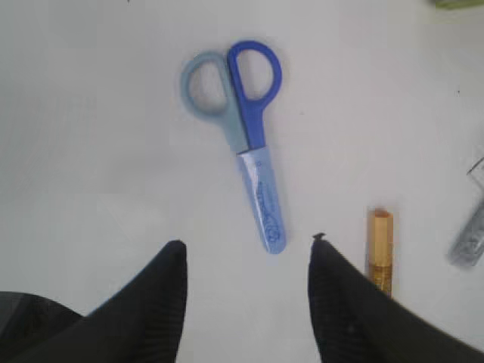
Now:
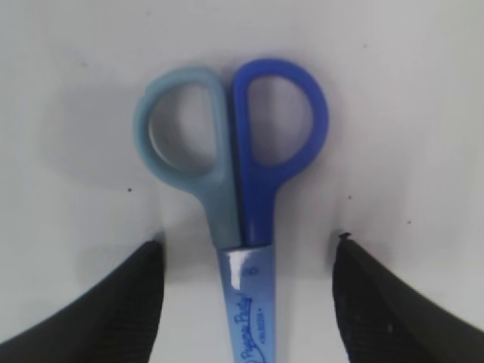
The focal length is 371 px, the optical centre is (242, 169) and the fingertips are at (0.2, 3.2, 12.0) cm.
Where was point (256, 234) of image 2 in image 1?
[256, 141]
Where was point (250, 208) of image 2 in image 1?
[250, 125]
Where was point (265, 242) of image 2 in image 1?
[262, 145]
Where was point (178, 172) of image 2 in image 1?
[207, 112]
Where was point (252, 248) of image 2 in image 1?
[255, 149]
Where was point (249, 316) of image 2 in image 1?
[262, 194]
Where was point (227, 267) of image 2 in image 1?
[243, 164]
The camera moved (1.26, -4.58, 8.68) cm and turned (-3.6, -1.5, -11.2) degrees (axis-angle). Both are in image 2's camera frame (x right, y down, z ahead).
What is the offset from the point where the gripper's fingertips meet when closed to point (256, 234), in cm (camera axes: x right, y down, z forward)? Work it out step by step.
Same point in image 1: (256, 141)
Lens distortion: small
With the camera's turn undone = (256, 141) rotated by (3.6, 1.5, 11.2) degrees = (273, 122)
Parallax in y = 122 − 234 = -112 px
Pixels from centre = 122 − 169 = -47 px
Depth = (focal length × move down − pixels from centre × move ahead) / parallax = (371 × (-4.58) − (-47) × 8.68) / (-112) = (-1699.18 − (-407.96)) / (-112) = -1291.22 / (-112) = 11.5 cm
Right of the camera = (x − centre x) × depth / focal length = (256 − 242) × 11.5 / 371 = 0.4 cm
Down from the camera = (y − centre y) × depth / focal length = (234 − 169) × 11.5 / 371 = 2.0 cm
From the fingertips = (right, down, depth) − fingertips = (0.4, 2.0, 11.5) − (0.2, 3.2, 12.0) = (0.2, -1.2, -0.5) cm
Between the fingers? maybe
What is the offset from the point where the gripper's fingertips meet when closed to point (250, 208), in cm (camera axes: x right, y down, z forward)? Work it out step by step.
Same point in image 1: (250, 125)
Lens distortion: small
With the camera's turn undone = (250, 125) rotated by (3.6, 1.5, 11.2) degrees = (271, 105)
Parallax in y = 105 − 208 = -103 px
Pixels from centre = 105 − 169 = -64 px
Depth = (focal length × move down − pixels from centre × move ahead) / parallax = (371 × (-4.58) − (-64) × 8.68) / (-103) = (-1699.18 − (-555.52)) / (-103) = -1143.66 / (-103) = 11.1 cm
Right of the camera = (x − centre x) × depth / focal length = (250 − 242) × 11.1 / 371 = 0.2 cm
Down from the camera = (y − centre y) × depth / focal length = (208 − 169) × 11.1 / 371 = 1.2 cm
From the fingertips = (right, down, depth) − fingertips = (0.2, 1.2, 11.1) − (0.2, 3.2, 12.0) = (0.0, -2.0, -0.9) cm
Between the fingers? no
